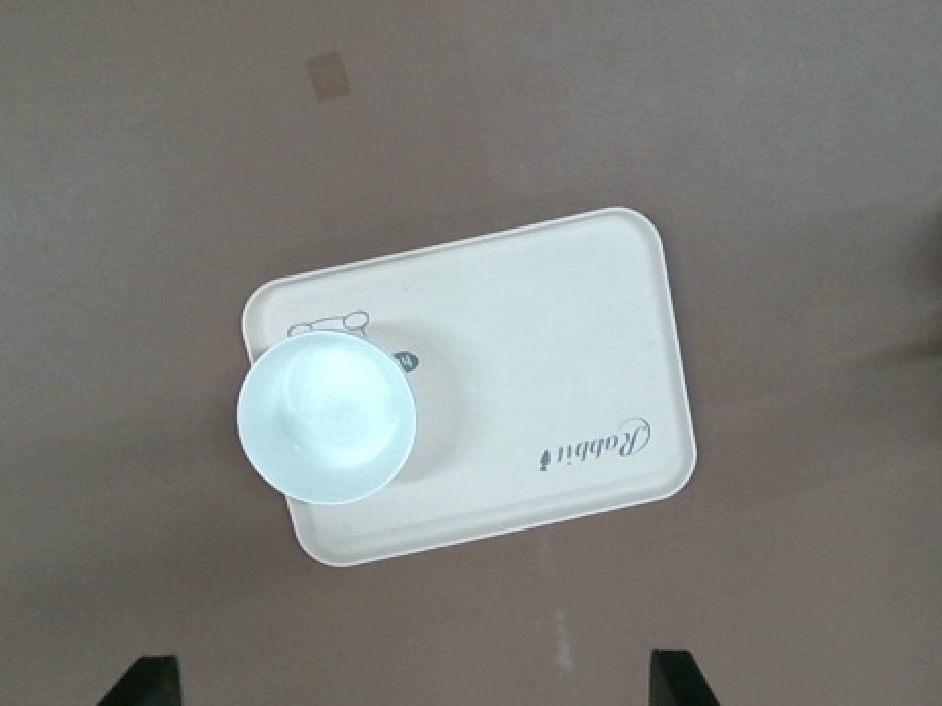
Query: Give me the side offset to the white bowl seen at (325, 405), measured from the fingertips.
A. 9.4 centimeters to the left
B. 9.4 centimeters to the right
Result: A.
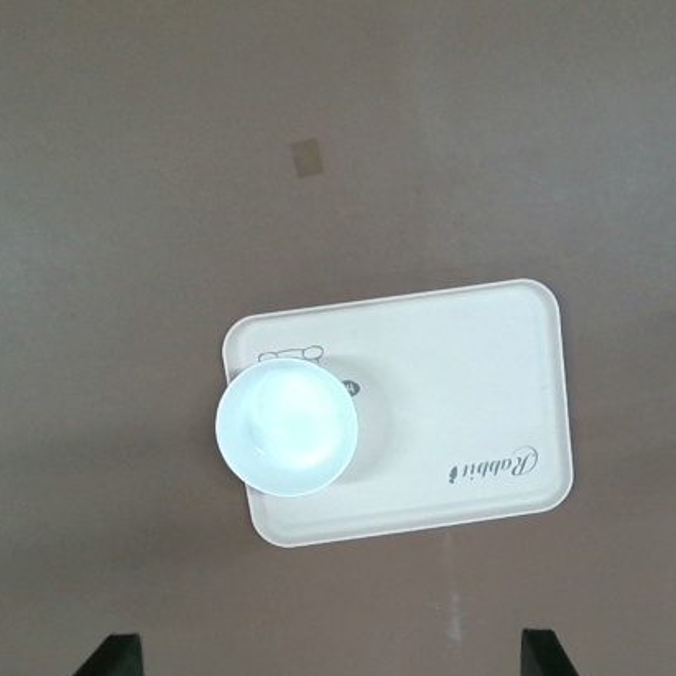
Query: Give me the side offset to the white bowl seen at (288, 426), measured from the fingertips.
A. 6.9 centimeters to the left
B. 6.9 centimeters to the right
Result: A.
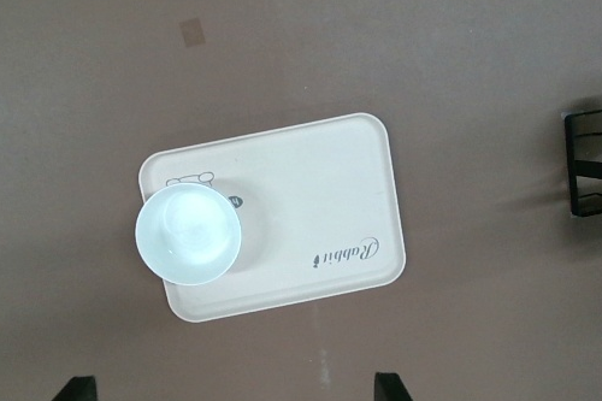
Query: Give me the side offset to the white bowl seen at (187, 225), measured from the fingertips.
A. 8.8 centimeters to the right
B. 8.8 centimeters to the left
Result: B.
